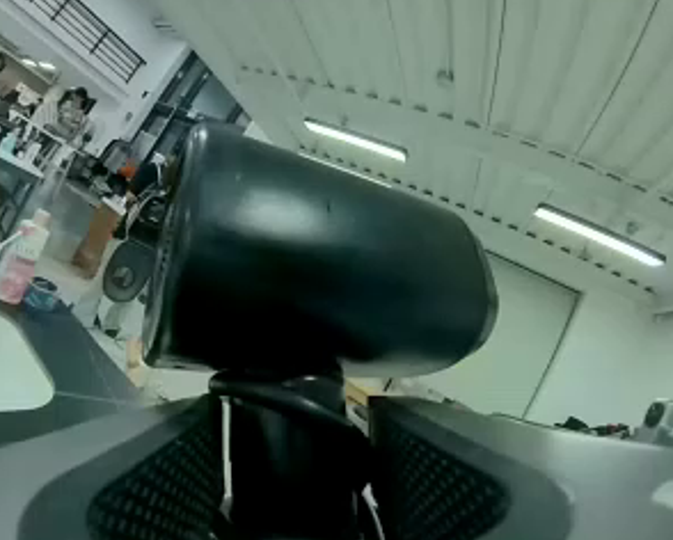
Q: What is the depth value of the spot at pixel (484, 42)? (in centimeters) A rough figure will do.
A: 180 cm.
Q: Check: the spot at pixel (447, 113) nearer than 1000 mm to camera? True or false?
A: False.
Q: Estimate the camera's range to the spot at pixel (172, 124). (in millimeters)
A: 6424 mm.
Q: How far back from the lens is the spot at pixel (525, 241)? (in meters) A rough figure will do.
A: 4.36 m.
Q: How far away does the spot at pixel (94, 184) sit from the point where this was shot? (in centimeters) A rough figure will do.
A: 596 cm.
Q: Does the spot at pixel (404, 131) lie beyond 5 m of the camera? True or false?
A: False.
